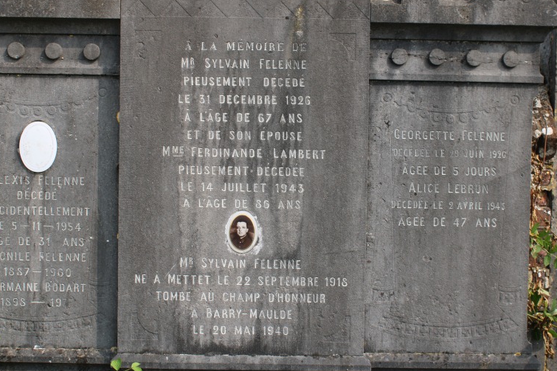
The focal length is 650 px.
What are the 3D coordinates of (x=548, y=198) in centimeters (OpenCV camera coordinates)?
(204, 9, 490)

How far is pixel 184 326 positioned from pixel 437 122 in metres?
2.13

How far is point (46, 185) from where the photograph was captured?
4278mm

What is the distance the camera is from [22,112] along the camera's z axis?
169 inches

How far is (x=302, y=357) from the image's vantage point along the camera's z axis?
408cm

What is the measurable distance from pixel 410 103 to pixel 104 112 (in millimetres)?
2030

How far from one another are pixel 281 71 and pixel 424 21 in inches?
39.3

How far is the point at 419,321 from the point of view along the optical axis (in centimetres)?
432

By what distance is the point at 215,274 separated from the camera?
4119 mm

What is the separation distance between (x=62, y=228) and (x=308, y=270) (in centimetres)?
164

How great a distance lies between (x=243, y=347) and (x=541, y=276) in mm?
2282

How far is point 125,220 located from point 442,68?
230 cm

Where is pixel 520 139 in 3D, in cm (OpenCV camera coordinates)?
(162, -31, 433)

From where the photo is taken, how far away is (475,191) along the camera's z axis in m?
4.33

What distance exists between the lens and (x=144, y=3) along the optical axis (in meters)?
4.10

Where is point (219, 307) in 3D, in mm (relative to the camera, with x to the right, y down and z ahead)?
(-375, 777, 4119)

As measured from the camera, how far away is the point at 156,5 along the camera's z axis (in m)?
4.10

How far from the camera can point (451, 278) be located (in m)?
4.31
